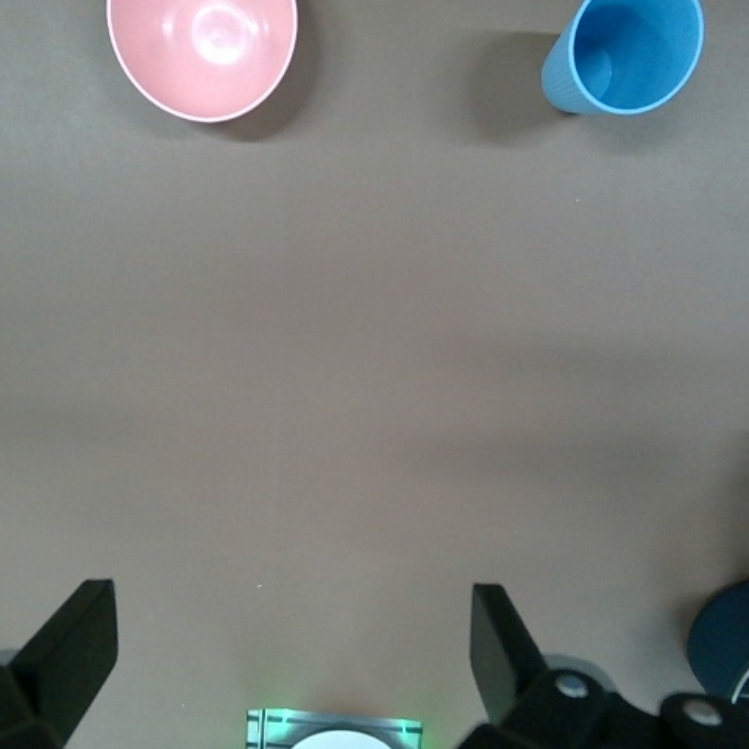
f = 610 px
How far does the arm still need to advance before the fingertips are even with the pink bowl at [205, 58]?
13.3in
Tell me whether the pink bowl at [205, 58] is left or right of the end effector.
left
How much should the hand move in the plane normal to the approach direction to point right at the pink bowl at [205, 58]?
left by 3.6in, up by 10.7in
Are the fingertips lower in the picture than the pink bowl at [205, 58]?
yes
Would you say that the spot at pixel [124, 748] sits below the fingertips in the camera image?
yes
